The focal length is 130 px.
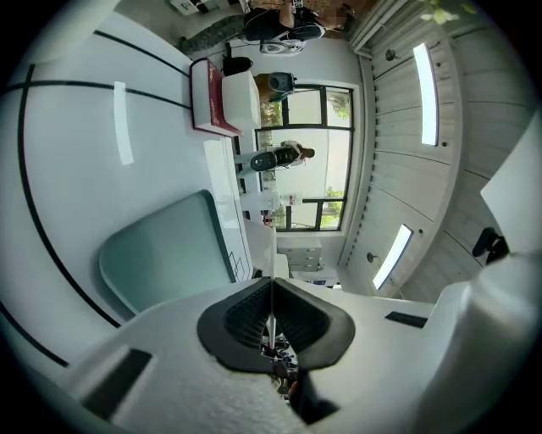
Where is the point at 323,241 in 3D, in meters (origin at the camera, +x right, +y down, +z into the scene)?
(1.473, 0.714, 3.423)

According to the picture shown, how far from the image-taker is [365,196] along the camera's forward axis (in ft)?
8.546

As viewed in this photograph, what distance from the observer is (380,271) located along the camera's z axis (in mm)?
1640

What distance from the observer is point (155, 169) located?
140 mm

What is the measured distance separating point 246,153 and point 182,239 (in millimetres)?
2456

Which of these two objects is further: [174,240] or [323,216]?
[323,216]

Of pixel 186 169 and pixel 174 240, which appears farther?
pixel 186 169

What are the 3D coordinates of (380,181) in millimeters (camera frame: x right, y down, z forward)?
(2186, -685, 2068)

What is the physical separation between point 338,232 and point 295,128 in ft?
9.592

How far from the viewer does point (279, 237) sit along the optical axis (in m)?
3.460

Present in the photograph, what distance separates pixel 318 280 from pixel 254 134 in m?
4.829

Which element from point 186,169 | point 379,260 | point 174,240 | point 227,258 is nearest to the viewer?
point 174,240

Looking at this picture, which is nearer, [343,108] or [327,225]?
[343,108]

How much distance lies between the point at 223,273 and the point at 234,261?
10.1 cm

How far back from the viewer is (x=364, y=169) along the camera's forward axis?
7.691 feet

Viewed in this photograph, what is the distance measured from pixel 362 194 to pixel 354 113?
1883 mm

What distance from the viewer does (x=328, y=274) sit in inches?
157.91

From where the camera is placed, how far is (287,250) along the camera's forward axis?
3.105m

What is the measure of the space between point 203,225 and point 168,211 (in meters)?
0.099

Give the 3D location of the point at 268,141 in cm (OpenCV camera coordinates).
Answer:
(-8.0, -166.9, 261.5)

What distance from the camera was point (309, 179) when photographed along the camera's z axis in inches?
116.62

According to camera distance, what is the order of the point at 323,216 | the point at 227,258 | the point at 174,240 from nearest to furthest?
the point at 174,240 < the point at 227,258 < the point at 323,216

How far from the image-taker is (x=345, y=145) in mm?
2513
